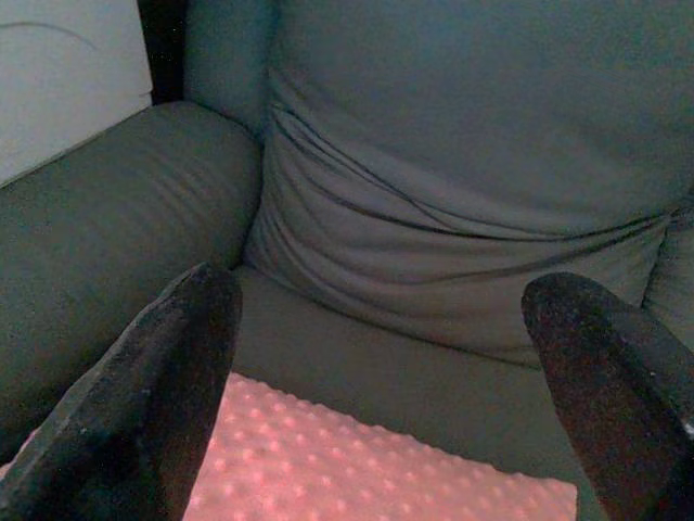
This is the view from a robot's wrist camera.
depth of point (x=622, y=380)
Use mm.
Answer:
66 millimeters
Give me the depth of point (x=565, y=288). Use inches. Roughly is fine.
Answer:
3 inches
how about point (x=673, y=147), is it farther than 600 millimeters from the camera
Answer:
nope
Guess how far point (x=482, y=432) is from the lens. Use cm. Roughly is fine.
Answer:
43 centimeters
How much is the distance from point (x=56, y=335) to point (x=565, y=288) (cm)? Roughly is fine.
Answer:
40 centimeters
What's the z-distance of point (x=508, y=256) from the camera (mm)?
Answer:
457 millimeters
